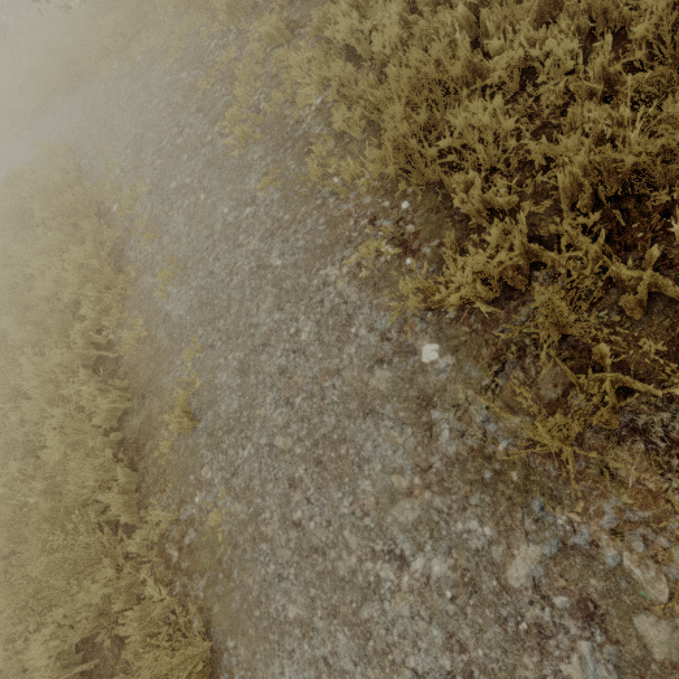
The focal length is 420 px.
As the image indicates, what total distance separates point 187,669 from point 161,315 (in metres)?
3.77

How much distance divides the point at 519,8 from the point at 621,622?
13.9 feet

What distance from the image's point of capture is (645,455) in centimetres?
218

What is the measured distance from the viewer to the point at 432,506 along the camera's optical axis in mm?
2783

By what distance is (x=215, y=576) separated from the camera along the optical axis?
12.2 feet

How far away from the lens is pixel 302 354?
12.7 ft

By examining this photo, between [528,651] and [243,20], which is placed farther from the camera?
[243,20]

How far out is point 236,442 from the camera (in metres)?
4.05

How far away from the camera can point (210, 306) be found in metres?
4.99

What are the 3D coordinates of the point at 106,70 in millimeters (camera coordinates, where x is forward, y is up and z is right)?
(10861, 7022, -6055)

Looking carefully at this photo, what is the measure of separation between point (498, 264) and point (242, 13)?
7.44m

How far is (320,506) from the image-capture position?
10.8ft

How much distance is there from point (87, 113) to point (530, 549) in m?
13.5

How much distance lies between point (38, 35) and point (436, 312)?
73.6 feet

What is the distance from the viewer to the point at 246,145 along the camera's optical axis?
5682mm

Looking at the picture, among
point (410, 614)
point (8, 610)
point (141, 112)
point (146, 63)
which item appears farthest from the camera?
point (146, 63)

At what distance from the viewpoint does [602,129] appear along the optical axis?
2611 millimetres

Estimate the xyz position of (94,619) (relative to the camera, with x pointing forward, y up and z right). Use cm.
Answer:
(415, -257, -224)

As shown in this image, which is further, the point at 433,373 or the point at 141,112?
the point at 141,112

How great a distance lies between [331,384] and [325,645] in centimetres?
180

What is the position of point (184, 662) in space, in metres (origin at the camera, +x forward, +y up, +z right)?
(3.32, -2.39, -1.14)

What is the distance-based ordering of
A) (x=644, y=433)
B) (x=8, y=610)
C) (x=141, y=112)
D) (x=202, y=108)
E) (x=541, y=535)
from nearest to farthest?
(x=644, y=433)
(x=541, y=535)
(x=8, y=610)
(x=202, y=108)
(x=141, y=112)

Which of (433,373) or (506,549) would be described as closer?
(506,549)
